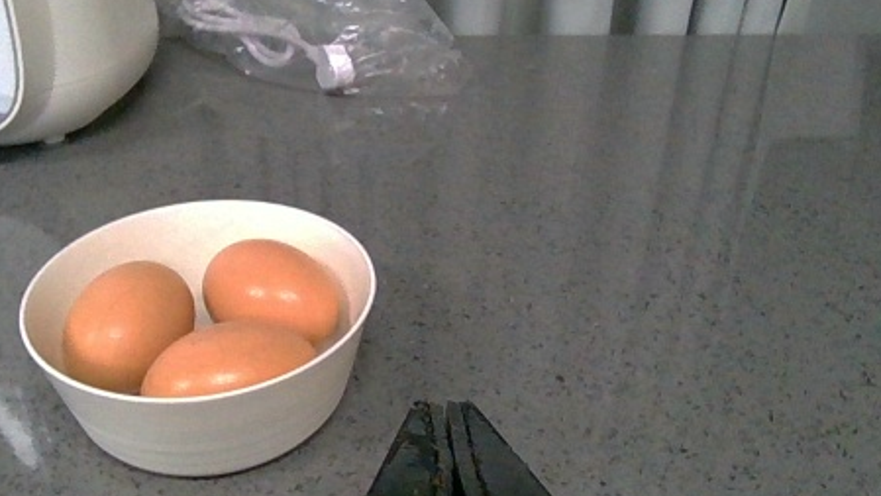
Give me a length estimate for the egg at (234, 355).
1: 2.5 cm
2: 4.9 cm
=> 2: 4.9 cm
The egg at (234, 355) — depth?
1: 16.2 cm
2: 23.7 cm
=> 2: 23.7 cm
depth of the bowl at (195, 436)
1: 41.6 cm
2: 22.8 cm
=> 2: 22.8 cm
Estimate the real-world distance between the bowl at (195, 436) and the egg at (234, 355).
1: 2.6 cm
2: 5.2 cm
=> 1: 2.6 cm
